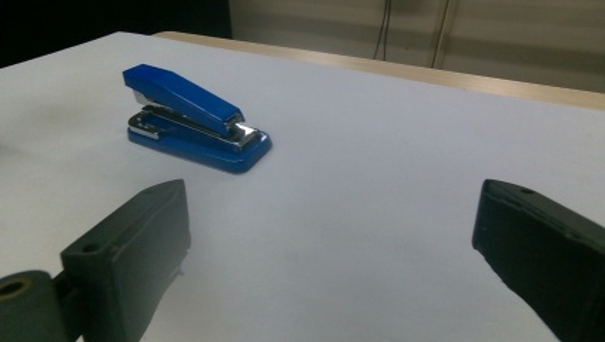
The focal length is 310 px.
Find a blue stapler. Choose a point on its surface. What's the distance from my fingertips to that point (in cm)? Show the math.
Where the fingertips would meet: at (326, 188), depth ≈ 11.2 cm
Blue stapler: at (187, 124), depth ≈ 25.5 cm
Ahead = object depth - fingertip depth = 25.5 - 11.2 = 14.3 cm
Right of the fingertips ≈ -10.3 cm
Down from the fingertips ≈ -4.4 cm
Total distance = √(ahead² + right² + down²) = √(14.3² + (-10.3)² + (-4.4)²) = 18.2 cm
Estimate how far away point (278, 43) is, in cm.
158.4
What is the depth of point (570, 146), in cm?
25.0
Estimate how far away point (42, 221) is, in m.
0.209
